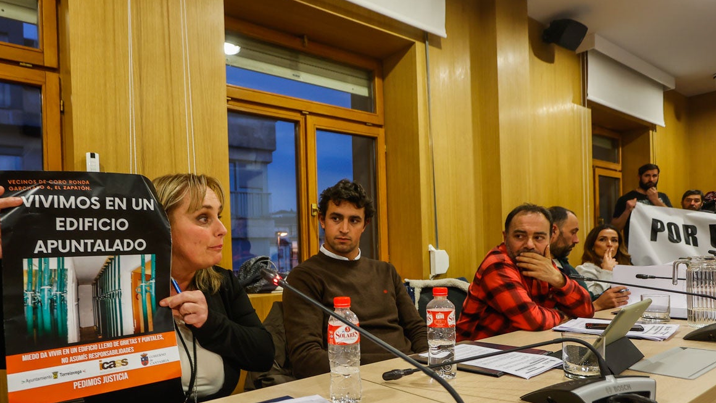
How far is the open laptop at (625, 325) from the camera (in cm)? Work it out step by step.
Endpoints: (648, 298), (602, 356)
Actual size ≈ 17.7 cm
Apparent size = √((648 − 602)² + (356 − 298)²) = 74 px
Focal length ≈ 460 px
Depth = focal length × actual size ÷ apparent size = 460 × 17.7 ÷ 74 = 110.0 cm
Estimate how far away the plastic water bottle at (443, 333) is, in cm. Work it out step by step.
Endpoints: (440, 286), (442, 377)
Actual size ≈ 23.7 cm
Apparent size = √((442 − 440)² + (377 − 286)²) = 91 px
Depth = focal length × actual size ÷ apparent size = 460 × 23.7 ÷ 91 = 119.8 cm
